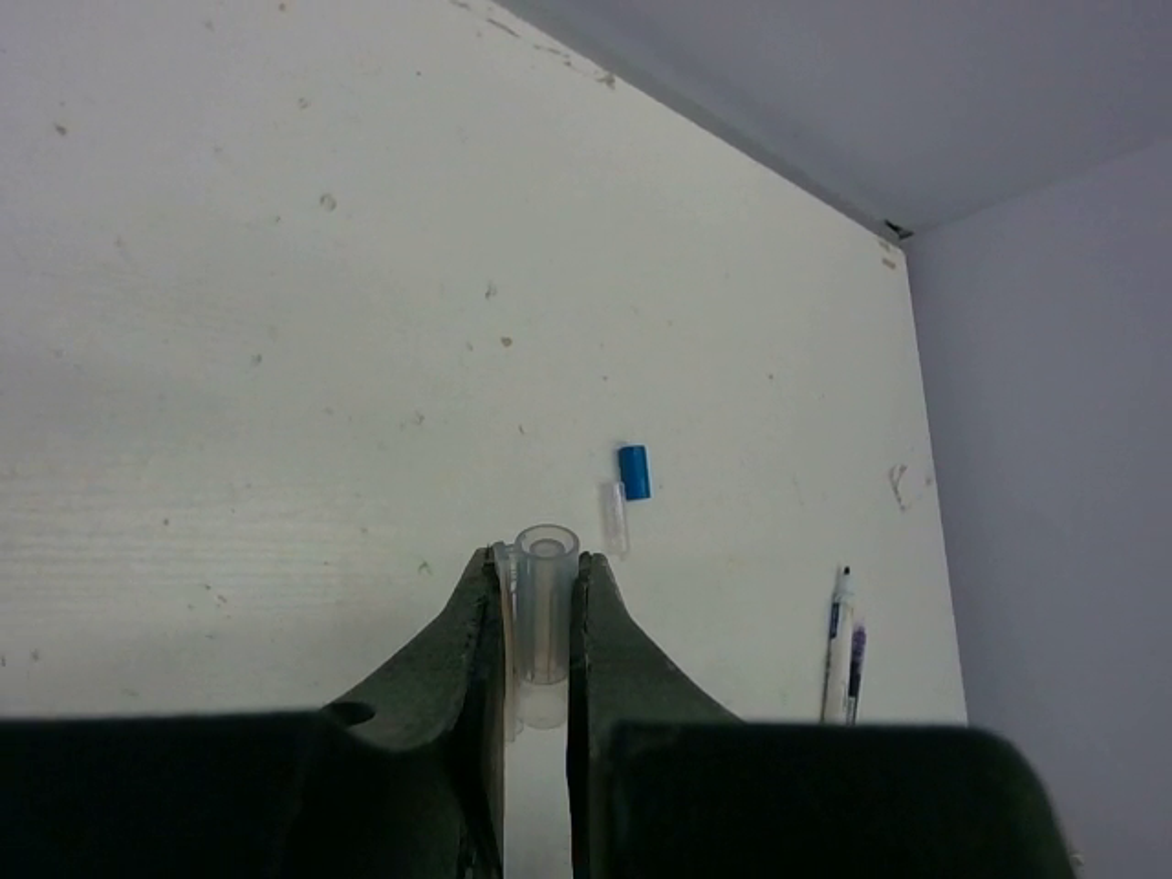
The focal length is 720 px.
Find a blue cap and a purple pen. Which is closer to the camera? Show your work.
Blue cap: pixel (632, 456), depth ≈ 41.1 cm
Purple pen: pixel (861, 630), depth ≈ 56.7 cm
Depths: 41.1 < 56.7
Closer: blue cap
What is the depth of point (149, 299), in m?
0.264
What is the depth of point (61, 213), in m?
0.249
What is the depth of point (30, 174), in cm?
24.6
